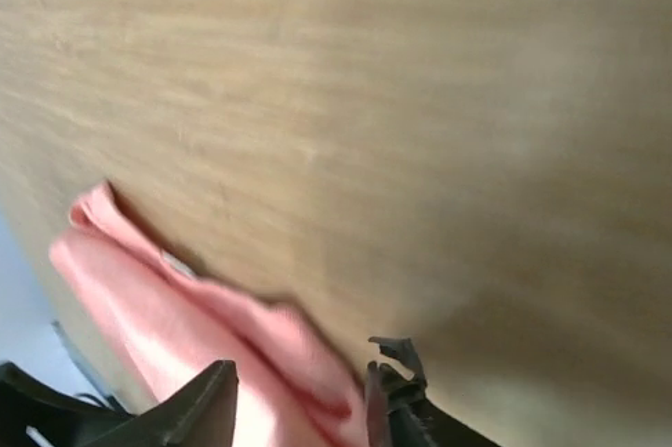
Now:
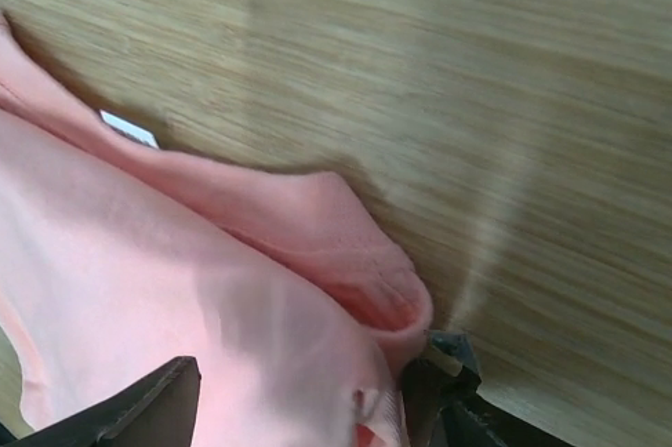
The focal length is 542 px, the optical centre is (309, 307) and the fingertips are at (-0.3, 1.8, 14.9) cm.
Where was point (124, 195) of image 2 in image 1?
[174, 316]
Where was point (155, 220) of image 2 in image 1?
[189, 337]
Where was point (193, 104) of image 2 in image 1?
[215, 246]
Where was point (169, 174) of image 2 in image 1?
[205, 294]
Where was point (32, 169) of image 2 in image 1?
[125, 296]
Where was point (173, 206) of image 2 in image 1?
[203, 322]
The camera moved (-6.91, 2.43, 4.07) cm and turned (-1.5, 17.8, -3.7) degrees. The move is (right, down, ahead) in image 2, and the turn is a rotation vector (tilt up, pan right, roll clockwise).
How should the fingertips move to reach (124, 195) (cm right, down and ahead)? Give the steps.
In image 1: (174, 316)
Lens distortion: small
With the camera's turn undone = (174, 316) rotated by (1.5, -17.8, 3.7) degrees = (-27, 286)
Parallax in x = -27 − 124 = -151 px
Pixels from centre = -27 − 309 = -336 px
Depth = (focal length × move right − pixels from centre × move ahead) ÷ parallax = (542 × (-6.91) − (-336) × 4.07) ÷ (-151) = (-3745.22 − (-1367.52)) ÷ (-151) = -2377.7 ÷ (-151) = 15.7 cm
Right of the camera = (x − centre x) × depth ÷ focal length = (124 − 309) × 15.7 ÷ 542 = -5.4 cm
Down from the camera = (y − centre y) × depth ÷ focal length = (195 − 307) × 15.7 ÷ 542 = -3.2 cm
Offset = (right, down, depth) − fingertips = (-5.4, -3.2, 15.7) − (-0.3, 1.8, 14.9) = (-5.1, -5.0, 0.8) cm
Would the fingertips close on that exact spot? no
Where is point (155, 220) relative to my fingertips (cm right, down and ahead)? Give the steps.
In image 1: (189, 337)
Lens distortion: small
With the camera's turn undone = (189, 337) rotated by (1.5, -17.8, 3.7) degrees = (-9, 311)
Parallax in x = -9 − 155 = -164 px
Pixels from centre = -9 − 309 = -318 px
Depth = (focal length × move right − pixels from centre × move ahead) ÷ parallax = (542 × (-6.91) − (-318) × 4.07) ÷ (-164) = (-3745.22 − (-1294.26)) ÷ (-164) = -2450.96 ÷ (-164) = 14.9 cm
Right of the camera = (x − centre x) × depth ÷ focal length = (155 − 309) × 14.9 ÷ 542 = -4.2 cm
Down from the camera = (y − centre y) × depth ÷ focal length = (220 − 307) × 14.9 ÷ 542 = -2.4 cm
Offset = (right, down, depth) − fingertips = (-4.2, -2.4, 14.9) − (-0.3, 1.8, 14.9) = (-3.9, -4.2, 0.0) cm
Would the fingertips close on that exact spot? no
